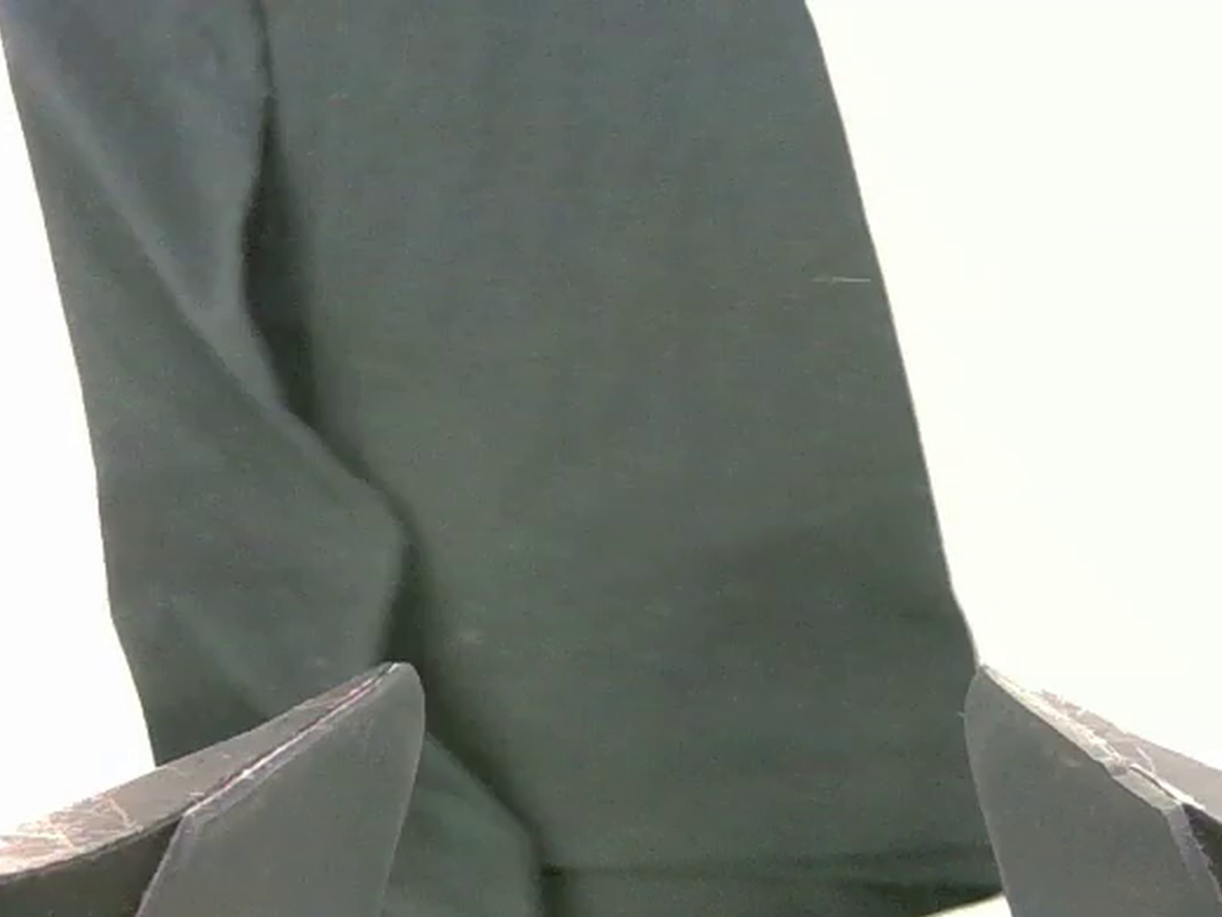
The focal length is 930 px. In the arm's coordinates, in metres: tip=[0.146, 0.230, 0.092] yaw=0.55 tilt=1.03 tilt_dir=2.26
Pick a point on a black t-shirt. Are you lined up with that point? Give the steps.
Black t-shirt: pixel (585, 423)
Where the gripper would land if lowered straight down: (765, 684)
Gap right in the picture ≈ -0.051 m
Gap up in the picture ≈ 0.072 m
Picture right, in the arm's axes = (cos(yaw), sin(yaw)) = (cos(0.55), sin(0.55)) = (0.853, 0.523)
Picture up, in the arm's axes = (-sin(yaw), cos(yaw)) = (-0.523, 0.853)
Move = gap right * picture right + gap up * picture up = -0.051 * (0.853, 0.523) + 0.072 * (-0.523, 0.853) = (-0.081, 0.035) m
Target = tip + move = (0.146, 0.230) + (-0.081, 0.035) = (0.065, 0.265) m
Length of the move = sqrt((-0.081)^2 + 0.035^2) = 0.088 m
Lined up (within 0.02 m)? 0.088 >= 0.02, so no
